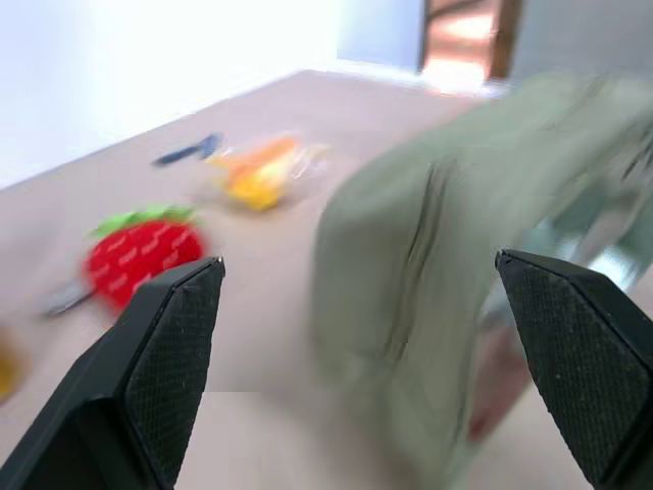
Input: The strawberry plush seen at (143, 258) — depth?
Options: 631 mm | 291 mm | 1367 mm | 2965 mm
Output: 291 mm
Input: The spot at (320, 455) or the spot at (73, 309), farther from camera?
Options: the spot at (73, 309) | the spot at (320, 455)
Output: the spot at (73, 309)
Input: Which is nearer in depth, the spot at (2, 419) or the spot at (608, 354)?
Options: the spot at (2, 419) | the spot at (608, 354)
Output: the spot at (608, 354)
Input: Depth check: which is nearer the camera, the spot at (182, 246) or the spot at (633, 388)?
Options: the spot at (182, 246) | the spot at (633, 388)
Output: the spot at (633, 388)
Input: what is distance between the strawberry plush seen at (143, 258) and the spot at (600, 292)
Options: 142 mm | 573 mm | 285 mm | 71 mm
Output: 285 mm
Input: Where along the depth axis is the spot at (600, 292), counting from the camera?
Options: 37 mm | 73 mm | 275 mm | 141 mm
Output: 73 mm
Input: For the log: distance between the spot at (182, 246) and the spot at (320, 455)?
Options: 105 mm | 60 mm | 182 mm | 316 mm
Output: 182 mm
